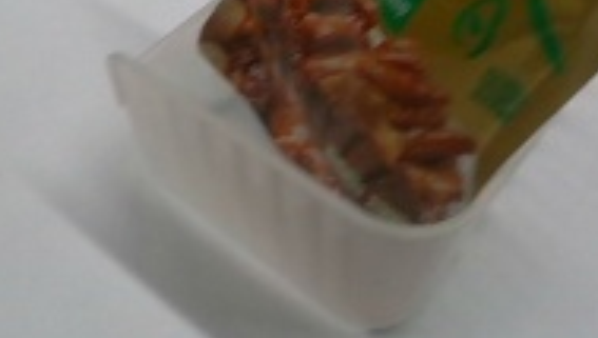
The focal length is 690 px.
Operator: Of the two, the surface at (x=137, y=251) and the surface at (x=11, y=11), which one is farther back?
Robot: the surface at (x=11, y=11)
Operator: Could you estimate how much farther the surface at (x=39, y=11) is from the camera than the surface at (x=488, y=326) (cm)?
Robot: 8.9 centimetres
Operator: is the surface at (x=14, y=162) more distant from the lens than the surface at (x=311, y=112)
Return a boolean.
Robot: true
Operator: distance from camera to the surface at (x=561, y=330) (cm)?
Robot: 27.4 centimetres
